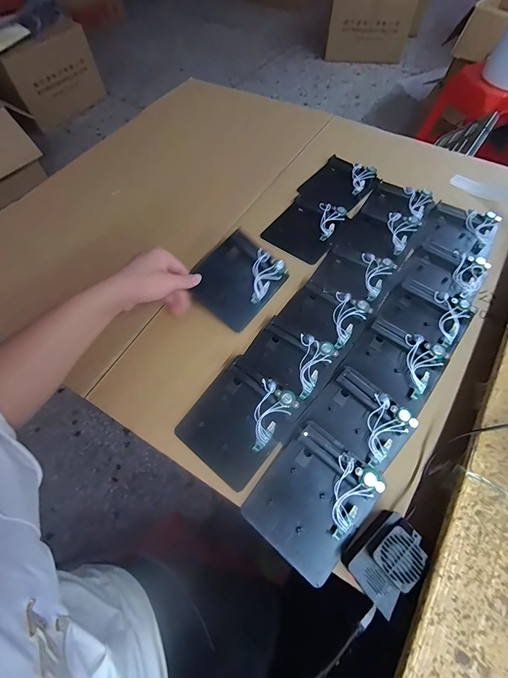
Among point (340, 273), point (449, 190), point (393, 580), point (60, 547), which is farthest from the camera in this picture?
point (60, 547)

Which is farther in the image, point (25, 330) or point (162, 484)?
point (162, 484)

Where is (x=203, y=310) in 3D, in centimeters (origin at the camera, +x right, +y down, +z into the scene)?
(-7.5, -4.3, 46.5)

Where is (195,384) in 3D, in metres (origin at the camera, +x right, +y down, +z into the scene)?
(-0.080, 0.062, 0.427)

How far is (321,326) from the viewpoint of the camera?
1.439 ft

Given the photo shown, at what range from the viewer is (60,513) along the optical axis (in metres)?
1.017

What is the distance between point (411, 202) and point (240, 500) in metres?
0.568

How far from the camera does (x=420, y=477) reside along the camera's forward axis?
0.361 metres

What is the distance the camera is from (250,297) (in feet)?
1.519

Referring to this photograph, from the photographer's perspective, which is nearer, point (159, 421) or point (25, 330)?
point (25, 330)

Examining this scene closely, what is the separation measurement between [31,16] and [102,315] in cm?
263.4

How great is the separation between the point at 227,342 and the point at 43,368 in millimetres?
227

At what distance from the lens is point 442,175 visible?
2.038ft

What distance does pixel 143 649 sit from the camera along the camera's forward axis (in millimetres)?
353

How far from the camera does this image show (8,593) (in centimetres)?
20.1

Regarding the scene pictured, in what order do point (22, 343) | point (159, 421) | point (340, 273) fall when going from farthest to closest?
1. point (340, 273)
2. point (159, 421)
3. point (22, 343)

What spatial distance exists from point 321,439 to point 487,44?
6.962 ft

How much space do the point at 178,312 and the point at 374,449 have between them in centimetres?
31.9

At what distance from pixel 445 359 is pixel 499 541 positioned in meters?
0.198

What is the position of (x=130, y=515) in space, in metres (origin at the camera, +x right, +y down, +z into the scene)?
(-0.401, 0.577, 1.015)

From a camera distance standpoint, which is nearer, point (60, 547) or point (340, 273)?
point (340, 273)

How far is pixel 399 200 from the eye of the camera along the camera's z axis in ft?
1.885

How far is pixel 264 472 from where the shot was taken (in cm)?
37.4
